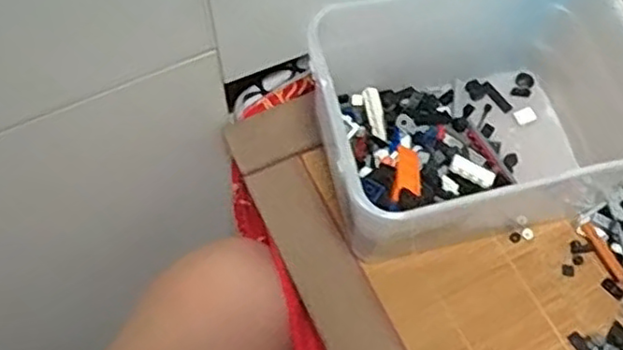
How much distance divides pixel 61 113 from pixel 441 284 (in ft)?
0.931

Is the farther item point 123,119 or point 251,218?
point 251,218

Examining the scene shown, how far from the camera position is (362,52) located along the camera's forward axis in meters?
0.485

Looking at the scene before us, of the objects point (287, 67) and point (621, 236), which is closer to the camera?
point (621, 236)

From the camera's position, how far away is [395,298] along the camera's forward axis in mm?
472

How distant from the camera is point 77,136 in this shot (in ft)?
1.506

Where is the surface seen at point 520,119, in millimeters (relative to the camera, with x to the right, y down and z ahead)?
(169, -45, 531)

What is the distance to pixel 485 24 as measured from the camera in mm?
486

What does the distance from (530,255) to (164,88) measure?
0.941 ft

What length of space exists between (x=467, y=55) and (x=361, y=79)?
0.287 ft

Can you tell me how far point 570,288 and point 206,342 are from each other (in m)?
0.260

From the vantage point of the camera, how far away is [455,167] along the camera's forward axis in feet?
1.603

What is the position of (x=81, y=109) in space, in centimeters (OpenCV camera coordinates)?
(-15.0, -4.4, 43.9)

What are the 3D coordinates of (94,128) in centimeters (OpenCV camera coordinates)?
(-14.9, -3.2, 46.2)

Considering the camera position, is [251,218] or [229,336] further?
[251,218]

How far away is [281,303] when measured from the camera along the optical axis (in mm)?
490

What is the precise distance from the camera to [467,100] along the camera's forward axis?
1.752 feet

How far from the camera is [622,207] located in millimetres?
487

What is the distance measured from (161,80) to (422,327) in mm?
246

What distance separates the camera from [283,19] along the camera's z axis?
486 millimetres

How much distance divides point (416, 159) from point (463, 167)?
1.50 inches
